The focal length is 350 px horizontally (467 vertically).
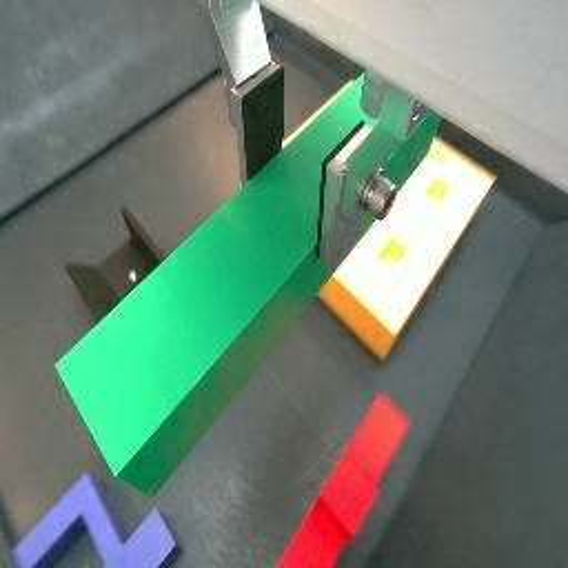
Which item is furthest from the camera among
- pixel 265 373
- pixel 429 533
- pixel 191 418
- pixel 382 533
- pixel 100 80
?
pixel 100 80

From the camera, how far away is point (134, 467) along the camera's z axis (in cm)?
11.3

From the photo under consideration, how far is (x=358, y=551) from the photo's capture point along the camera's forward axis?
0.313m

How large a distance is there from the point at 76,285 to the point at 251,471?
248mm

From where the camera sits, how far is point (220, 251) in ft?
0.478

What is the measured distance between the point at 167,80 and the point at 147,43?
50mm

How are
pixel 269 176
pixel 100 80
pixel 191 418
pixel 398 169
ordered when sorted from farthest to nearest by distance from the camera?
pixel 100 80
pixel 398 169
pixel 269 176
pixel 191 418

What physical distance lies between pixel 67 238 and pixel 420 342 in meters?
0.460

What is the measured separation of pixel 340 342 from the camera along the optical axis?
40.0cm

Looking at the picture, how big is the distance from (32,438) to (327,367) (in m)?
0.312

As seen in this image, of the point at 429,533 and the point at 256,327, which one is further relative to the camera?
the point at 429,533

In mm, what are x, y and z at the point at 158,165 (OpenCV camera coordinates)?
(-179, -134, 519)

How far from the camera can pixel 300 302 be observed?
0.532ft

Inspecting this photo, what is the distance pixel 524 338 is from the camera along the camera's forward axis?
36.5 centimetres

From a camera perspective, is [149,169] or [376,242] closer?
[376,242]

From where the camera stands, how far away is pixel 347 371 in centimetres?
38.5

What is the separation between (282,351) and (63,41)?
45.6cm

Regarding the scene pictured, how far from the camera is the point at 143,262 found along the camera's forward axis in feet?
1.431

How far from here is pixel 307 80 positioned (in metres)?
0.613

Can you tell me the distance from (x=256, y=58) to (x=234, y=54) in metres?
0.012

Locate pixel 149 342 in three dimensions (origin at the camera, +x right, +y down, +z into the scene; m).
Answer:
(-0.047, 0.016, 0.127)

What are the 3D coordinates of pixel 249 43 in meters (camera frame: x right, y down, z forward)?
(-0.011, -0.072, 0.137)

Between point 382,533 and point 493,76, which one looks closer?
point 493,76
